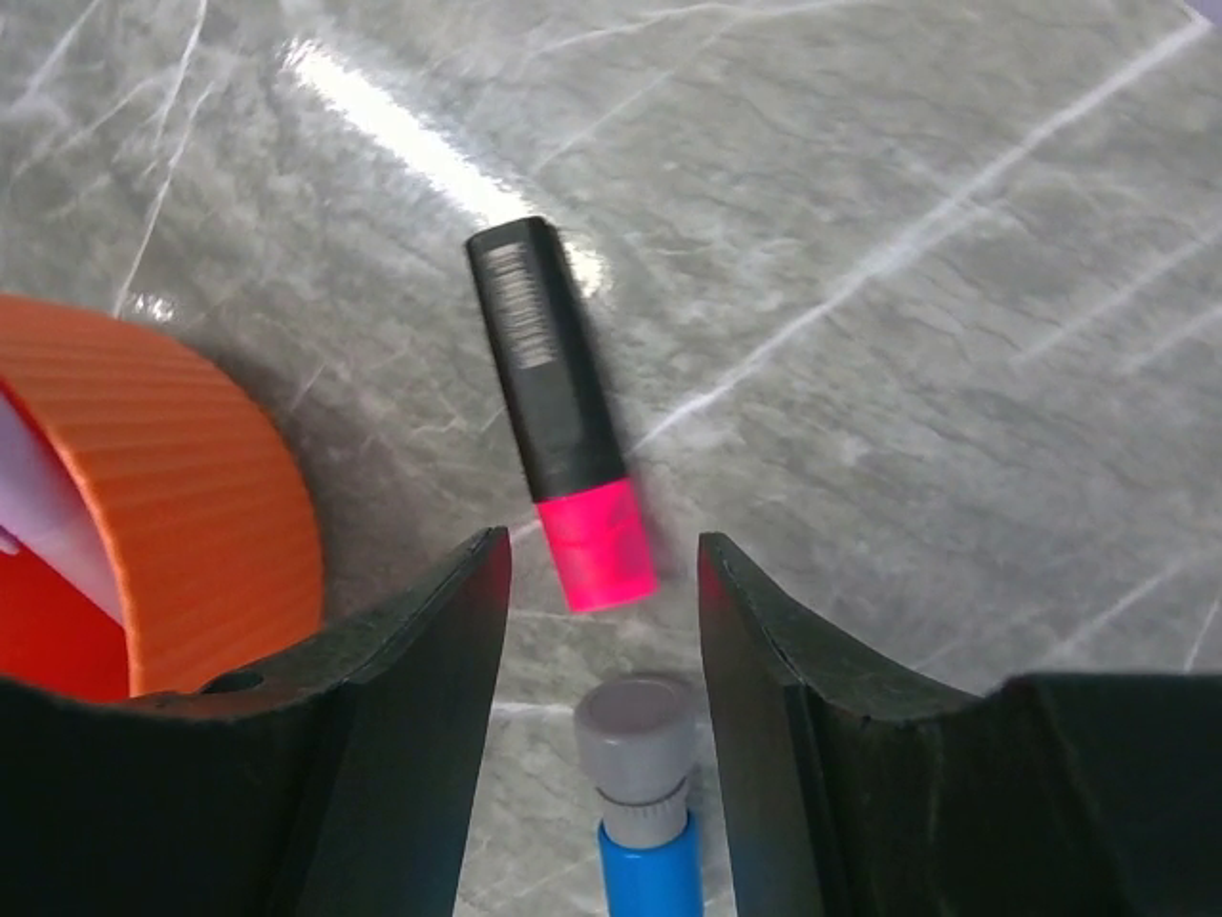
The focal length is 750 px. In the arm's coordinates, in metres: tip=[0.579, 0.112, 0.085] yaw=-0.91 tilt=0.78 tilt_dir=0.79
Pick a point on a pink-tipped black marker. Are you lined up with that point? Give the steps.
Pink-tipped black marker: at (550, 411)
Spot straight below the gripper: (631, 503)
Offset right in the image ≈ -0.021 m
Offset up in the image ≈ 0.024 m
Image right, in the arm's axes = (cos(yaw), sin(yaw)) = (cos(-0.91), sin(-0.91)) = (0.614, -0.790)
Image up, in the arm's axes = (-sin(yaw), cos(yaw)) = (0.790, 0.614)
Move = offset right × image right + offset up × image up = -0.021 × (0.614, -0.790) + 0.024 × (0.790, 0.614) = (0.006, 0.031) m
Target = tip + move = (0.579, 0.112) + (0.006, 0.031) = (0.585, 0.143) m
Length of the move = √(0.006² + 0.031²) = 0.032 m
Lined up (within 0.02 m)? 0.032 ≥ 0.02, so no
